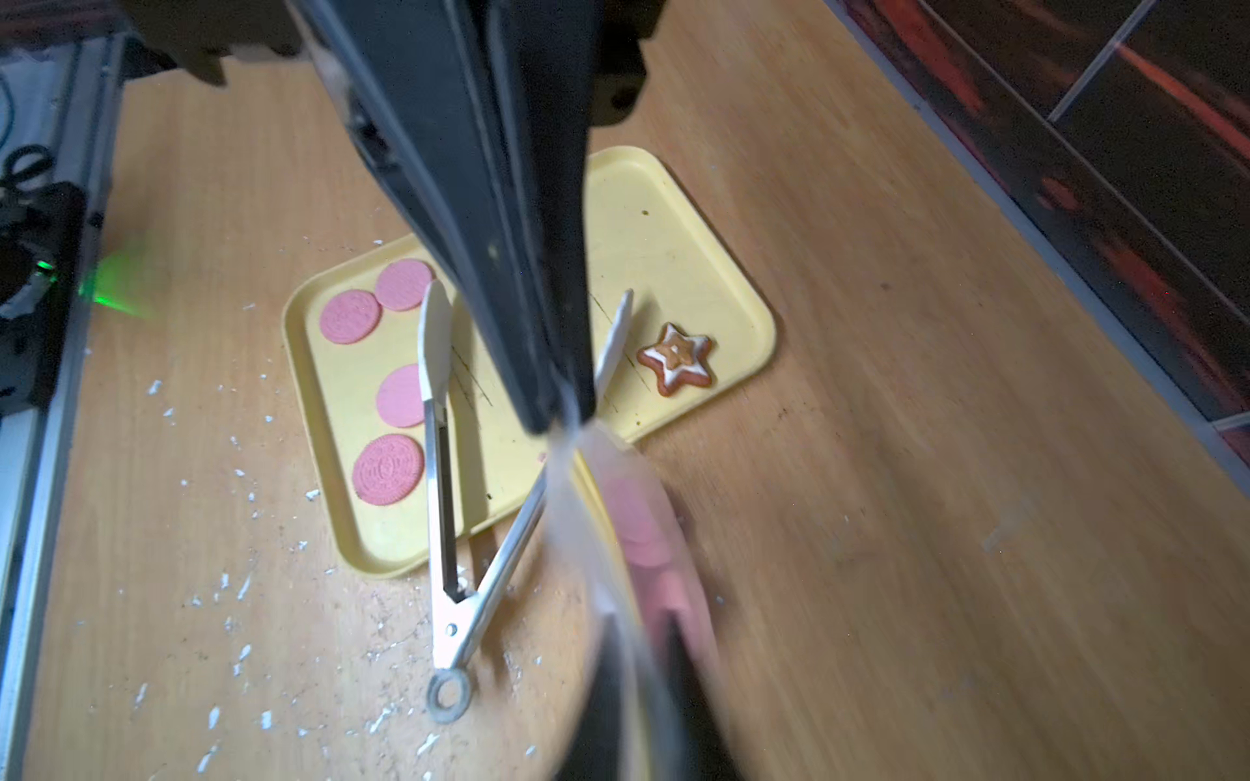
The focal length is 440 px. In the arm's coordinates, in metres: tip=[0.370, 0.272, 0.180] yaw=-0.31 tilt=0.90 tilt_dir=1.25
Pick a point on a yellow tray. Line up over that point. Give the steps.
Yellow tray: pixel (653, 250)
Where the gripper would land: (635, 636)
Error right in the image: about 0.015 m
Error up in the image: about 0.239 m
Image right, in the arm's axes = (cos(yaw), sin(yaw)) = (cos(-0.31), sin(-0.31)) = (0.952, -0.305)
Image up, in the arm's axes = (-sin(yaw), cos(yaw)) = (0.305, 0.952)
Move = error right * image right + error up * image up = 0.015 * (0.952, -0.305) + 0.239 * (0.305, 0.952) = (0.087, 0.223) m
Goal = tip + move = (0.370, 0.272) + (0.087, 0.223) = (0.457, 0.495) m
Distance to move = sqrt(0.087^2 + 0.223^2) = 0.239 m
Lined up already (within 0.02 m)? 0.239 >= 0.02, so no
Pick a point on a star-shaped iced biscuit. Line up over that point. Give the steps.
Star-shaped iced biscuit: pixel (674, 356)
Where the gripper would land: (635, 636)
Error right in the image: about 0.028 m
Error up in the image: about 0.146 m
Image right, in the arm's axes = (cos(yaw), sin(yaw)) = (cos(-0.31), sin(-0.31)) = (0.952, -0.305)
Image up, in the arm's axes = (-sin(yaw), cos(yaw)) = (0.305, 0.952)
Move = error right * image right + error up * image up = 0.028 * (0.952, -0.305) + 0.146 * (0.305, 0.952) = (0.071, 0.130) m
Goal = tip + move = (0.370, 0.272) + (0.071, 0.130) = (0.441, 0.402) m
Distance to move = sqrt(0.071^2 + 0.130^2) = 0.148 m
Lined up already (within 0.02 m)? 0.148 >= 0.02, so no
